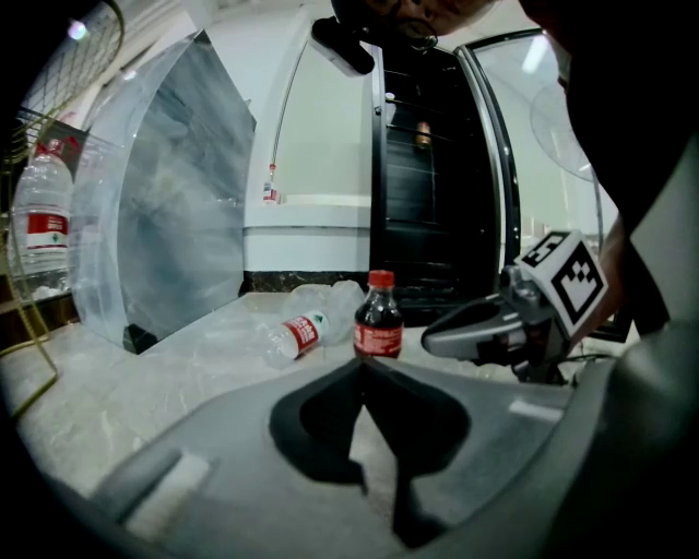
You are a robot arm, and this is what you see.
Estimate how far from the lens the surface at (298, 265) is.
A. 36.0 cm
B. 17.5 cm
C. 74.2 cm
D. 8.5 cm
C
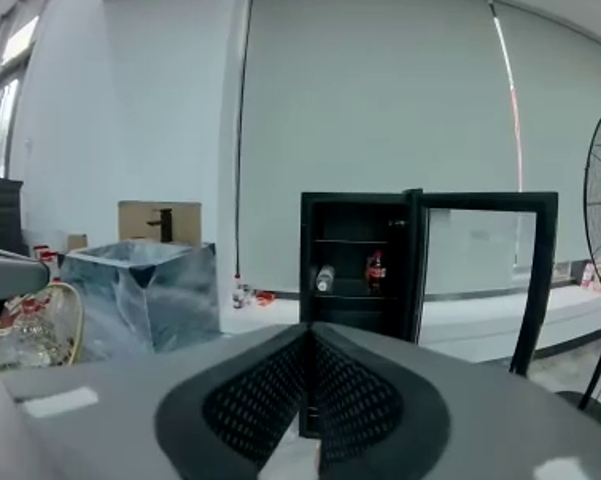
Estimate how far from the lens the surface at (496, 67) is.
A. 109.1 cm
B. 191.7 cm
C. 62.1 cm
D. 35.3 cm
A
